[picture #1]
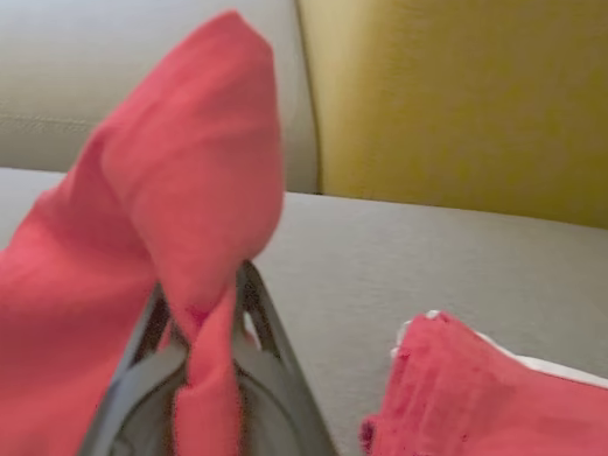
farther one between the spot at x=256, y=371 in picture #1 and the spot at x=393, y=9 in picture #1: the spot at x=393, y=9 in picture #1
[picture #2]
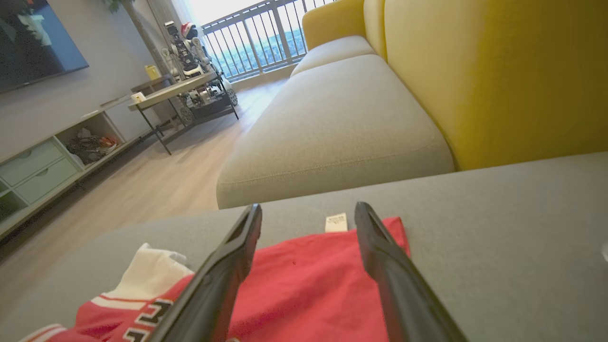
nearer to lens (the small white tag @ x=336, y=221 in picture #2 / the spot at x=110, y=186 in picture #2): the small white tag @ x=336, y=221 in picture #2
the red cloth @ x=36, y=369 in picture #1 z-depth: 0.119 m
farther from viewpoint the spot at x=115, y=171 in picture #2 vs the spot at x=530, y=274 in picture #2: the spot at x=115, y=171 in picture #2
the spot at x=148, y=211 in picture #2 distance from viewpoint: 1.302 m
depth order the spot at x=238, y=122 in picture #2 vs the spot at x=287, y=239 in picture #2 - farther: the spot at x=238, y=122 in picture #2
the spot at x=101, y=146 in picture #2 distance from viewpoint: 2.118 m
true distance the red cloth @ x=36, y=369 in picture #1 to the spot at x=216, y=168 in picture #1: 0.064 m
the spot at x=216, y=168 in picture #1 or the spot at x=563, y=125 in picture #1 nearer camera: the spot at x=216, y=168 in picture #1
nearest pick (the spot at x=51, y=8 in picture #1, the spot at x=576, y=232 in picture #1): the spot at x=576, y=232 in picture #1
